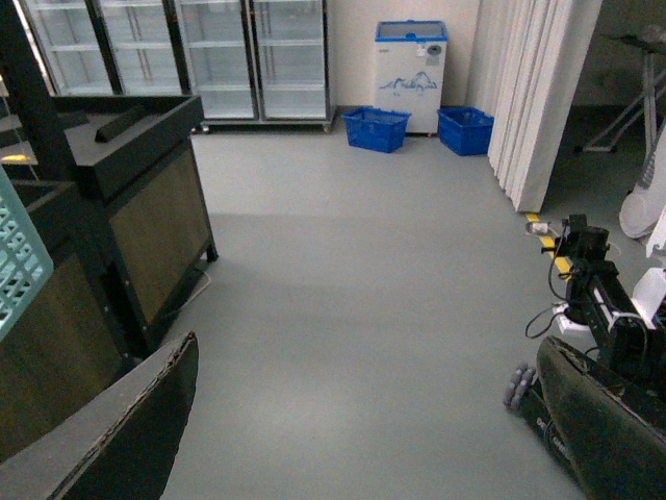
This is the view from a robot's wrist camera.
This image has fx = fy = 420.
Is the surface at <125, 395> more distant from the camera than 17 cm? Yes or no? No.
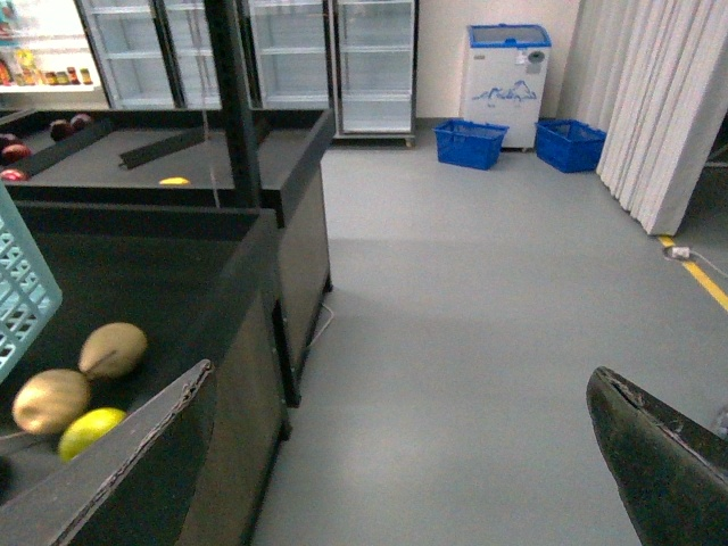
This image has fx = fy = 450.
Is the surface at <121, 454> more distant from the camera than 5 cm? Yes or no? Yes.
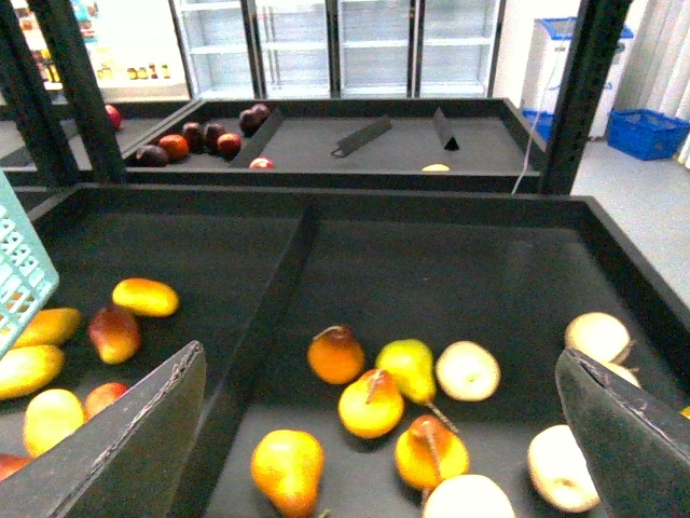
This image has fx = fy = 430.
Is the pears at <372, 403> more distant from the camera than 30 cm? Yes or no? Yes.
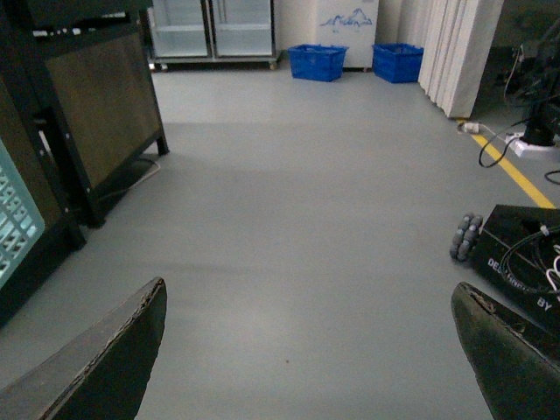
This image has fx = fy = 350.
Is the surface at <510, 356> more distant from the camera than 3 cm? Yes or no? Yes.
